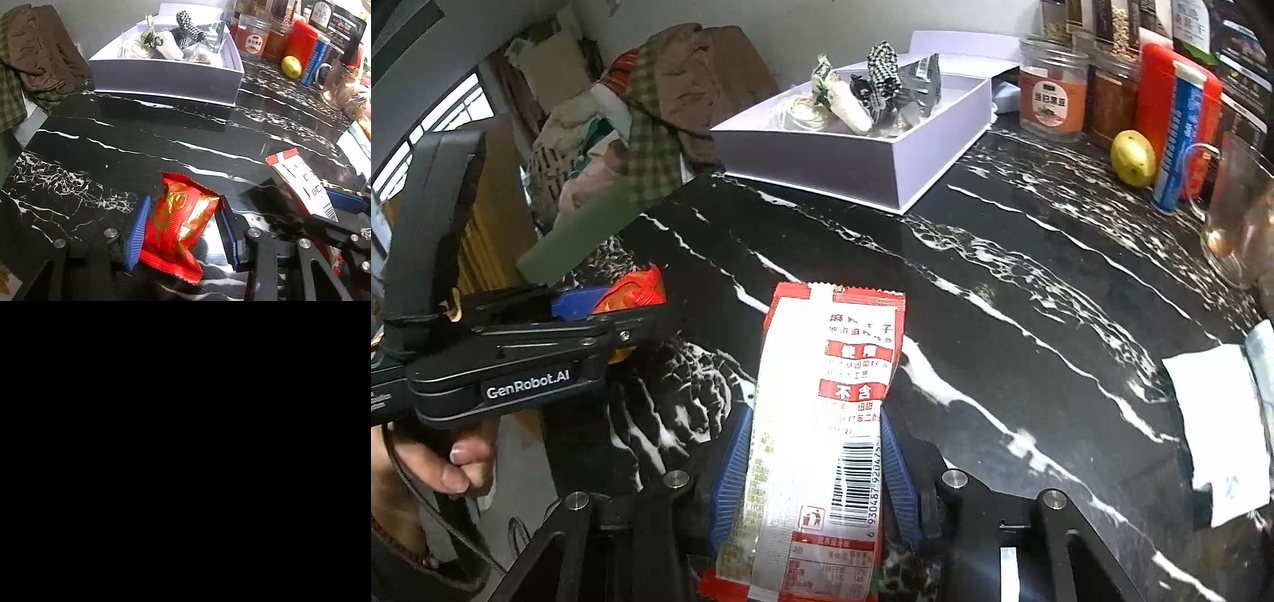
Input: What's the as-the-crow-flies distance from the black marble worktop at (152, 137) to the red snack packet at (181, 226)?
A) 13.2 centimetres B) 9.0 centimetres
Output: A
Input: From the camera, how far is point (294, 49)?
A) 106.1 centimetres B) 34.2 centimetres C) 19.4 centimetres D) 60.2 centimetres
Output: B
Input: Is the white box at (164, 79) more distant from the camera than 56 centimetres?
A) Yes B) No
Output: B
